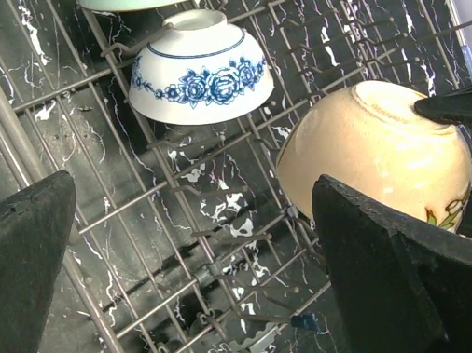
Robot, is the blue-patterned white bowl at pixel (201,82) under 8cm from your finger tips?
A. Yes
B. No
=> B
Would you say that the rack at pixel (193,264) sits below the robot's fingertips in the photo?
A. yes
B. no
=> A
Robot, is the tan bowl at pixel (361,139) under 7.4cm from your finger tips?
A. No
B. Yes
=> A
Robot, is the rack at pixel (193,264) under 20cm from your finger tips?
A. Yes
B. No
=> B
